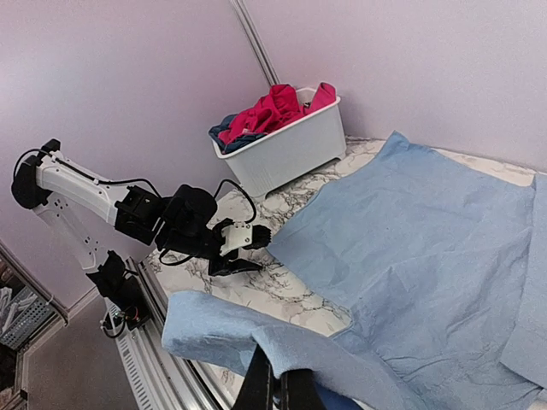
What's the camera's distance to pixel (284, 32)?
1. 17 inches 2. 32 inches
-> 2. 32 inches
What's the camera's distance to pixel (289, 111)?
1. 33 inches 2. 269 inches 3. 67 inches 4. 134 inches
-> 1. 33 inches
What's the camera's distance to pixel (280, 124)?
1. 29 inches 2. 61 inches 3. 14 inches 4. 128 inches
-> 1. 29 inches
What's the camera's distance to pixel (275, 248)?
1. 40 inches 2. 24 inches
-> 2. 24 inches
